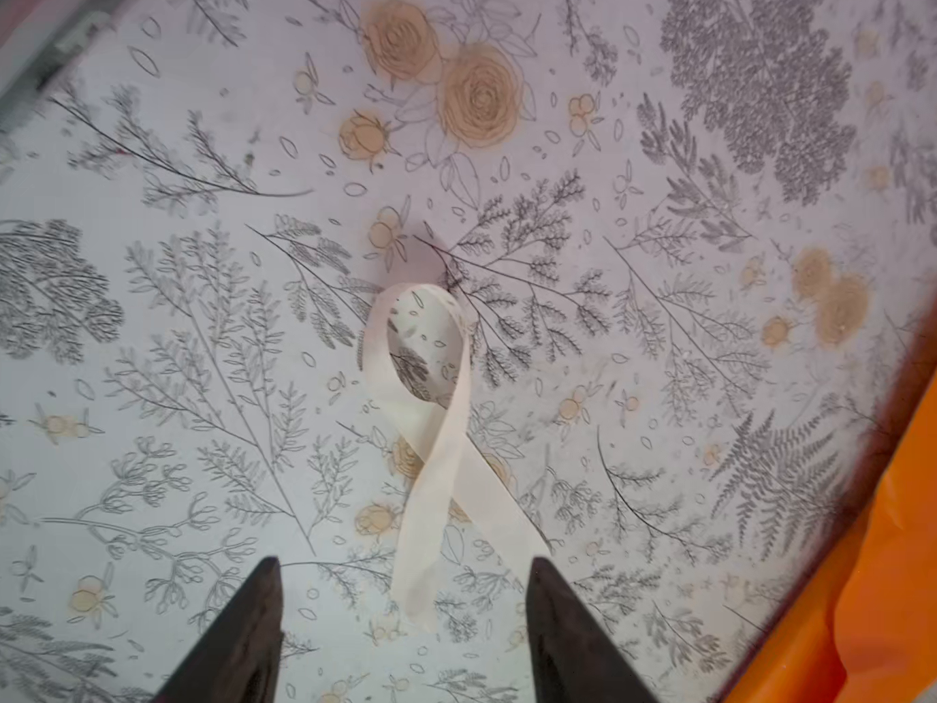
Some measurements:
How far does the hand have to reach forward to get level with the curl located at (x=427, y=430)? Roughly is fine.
Estimated 5 inches.
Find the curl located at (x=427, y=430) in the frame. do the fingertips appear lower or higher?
The fingertips are lower in the frame.
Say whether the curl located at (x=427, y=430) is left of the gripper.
no
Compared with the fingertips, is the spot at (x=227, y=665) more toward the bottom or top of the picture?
The spot at (x=227, y=665) is closer to the bottom edge than the fingertips.
